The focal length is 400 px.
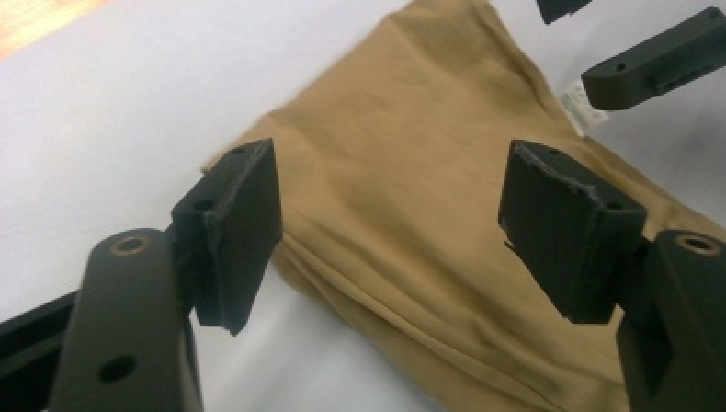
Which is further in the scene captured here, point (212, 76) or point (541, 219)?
point (212, 76)

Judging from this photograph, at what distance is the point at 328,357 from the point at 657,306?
12.0 cm

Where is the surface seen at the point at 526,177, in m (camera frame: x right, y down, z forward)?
(0.040, -0.007, 0.098)

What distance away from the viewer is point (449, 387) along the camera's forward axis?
158 mm

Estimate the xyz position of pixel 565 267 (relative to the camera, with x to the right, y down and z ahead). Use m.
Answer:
(0.043, 0.013, 0.084)

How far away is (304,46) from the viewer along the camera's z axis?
0.728ft

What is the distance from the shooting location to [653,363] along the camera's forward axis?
6.6 centimetres

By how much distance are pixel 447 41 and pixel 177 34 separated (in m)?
0.149

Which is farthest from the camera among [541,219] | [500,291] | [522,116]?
[522,116]

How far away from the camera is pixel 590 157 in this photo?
0.684 feet

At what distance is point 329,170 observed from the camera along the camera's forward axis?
189 mm

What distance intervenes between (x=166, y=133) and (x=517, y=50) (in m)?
0.190

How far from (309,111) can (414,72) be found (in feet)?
0.208

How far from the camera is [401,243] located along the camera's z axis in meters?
0.177

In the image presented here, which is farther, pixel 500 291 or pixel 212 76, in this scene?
pixel 212 76

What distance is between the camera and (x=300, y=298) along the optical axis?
0.547 feet

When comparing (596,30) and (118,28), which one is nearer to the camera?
(118,28)

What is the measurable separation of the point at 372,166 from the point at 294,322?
7.9cm

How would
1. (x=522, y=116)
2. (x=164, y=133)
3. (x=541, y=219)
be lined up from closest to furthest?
1. (x=541, y=219)
2. (x=164, y=133)
3. (x=522, y=116)

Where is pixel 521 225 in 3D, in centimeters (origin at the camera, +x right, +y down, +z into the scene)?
(4.0, 0.5, 10.2)

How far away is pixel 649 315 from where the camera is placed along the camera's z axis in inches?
2.74

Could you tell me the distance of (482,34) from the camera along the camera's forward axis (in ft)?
0.737

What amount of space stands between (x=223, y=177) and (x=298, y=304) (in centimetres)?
8.9
